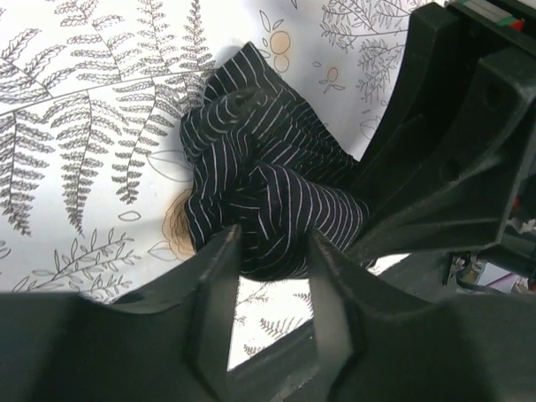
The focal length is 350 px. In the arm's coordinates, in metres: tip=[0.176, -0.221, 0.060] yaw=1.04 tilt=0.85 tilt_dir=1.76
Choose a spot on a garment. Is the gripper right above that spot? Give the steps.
Garment: at (274, 172)
Going straight down, the gripper lands at: (272, 234)
Gap right in the picture ≈ 0.005 m
Gap up in the picture ≈ 0.026 m
Picture right, in the arm's axes = (cos(yaw), sin(yaw)) = (cos(1.04), sin(1.04)) = (0.506, 0.862)
Picture up, in the arm's axes = (-sin(yaw), cos(yaw)) = (-0.862, 0.506)
Move = gap right · picture right + gap up · picture up = 0.005 · (0.506, 0.862) + 0.026 · (-0.862, 0.506) = (-0.020, 0.017) m
Goal = tip + move = (0.176, -0.221) + (-0.020, 0.017) = (0.156, -0.204) m
Distance to move = √((-0.020)² + 0.017²) = 0.026 m
Lined up (within 0.02 m)? 0.026 ≥ 0.02, so no
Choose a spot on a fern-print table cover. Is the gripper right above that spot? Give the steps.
Fern-print table cover: at (107, 57)
Going straight down, the gripper lands at: (272, 234)
Gap right in the picture ≈ -0.044 m
Gap up in the picture ≈ 0.071 m
Picture right, in the arm's axes = (cos(yaw), sin(yaw)) = (cos(1.04), sin(1.04)) = (0.506, 0.862)
Picture up, in the arm's axes = (-sin(yaw), cos(yaw)) = (-0.862, 0.506)
Move = gap right · picture right + gap up · picture up = -0.044 · (0.506, 0.862) + 0.071 · (-0.862, 0.506) = (-0.083, -0.002) m
Goal = tip + move = (0.176, -0.221) + (-0.083, -0.002) = (0.093, -0.223) m
Distance to move = √((-0.083)² + (-0.002)²) = 0.083 m
Lined up (within 0.02 m)? 0.083 ≥ 0.02, so no
